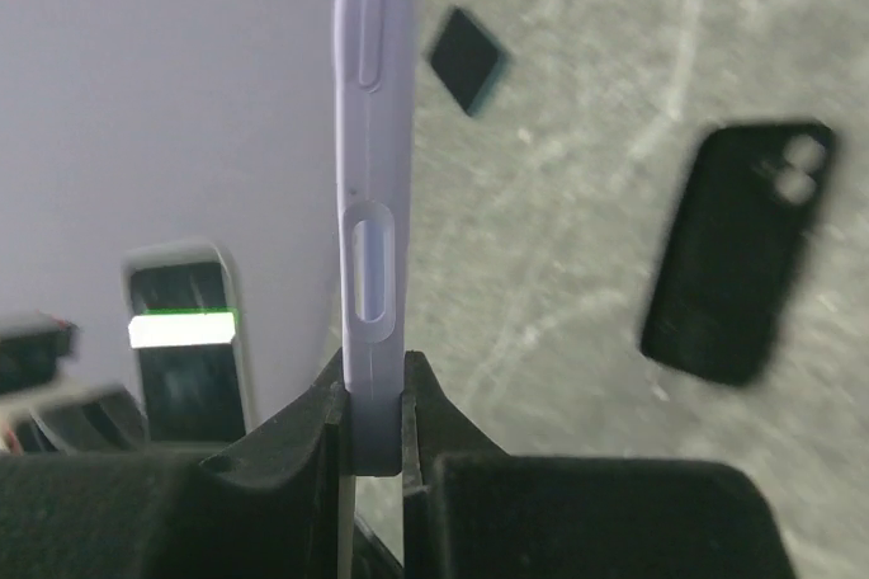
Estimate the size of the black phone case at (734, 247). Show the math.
Real size ≈ 15.2 cm
Edge pixels: (693, 374), (776, 123)
Apparent size = sqrt((776 - 693)^2 + (374 - 123)^2) = 264 px
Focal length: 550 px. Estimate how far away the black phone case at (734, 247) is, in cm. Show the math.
Depth = focal length * real size / apparent size = 550 * 15.2 / 264 = 31.7 cm
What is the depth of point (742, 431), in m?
0.303
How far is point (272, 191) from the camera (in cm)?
75.9
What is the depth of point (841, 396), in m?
0.267
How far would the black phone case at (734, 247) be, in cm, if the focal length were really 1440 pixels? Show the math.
Depth = focal length * real size / apparent size = 1440 * 15.2 / 264 = 82.9 cm
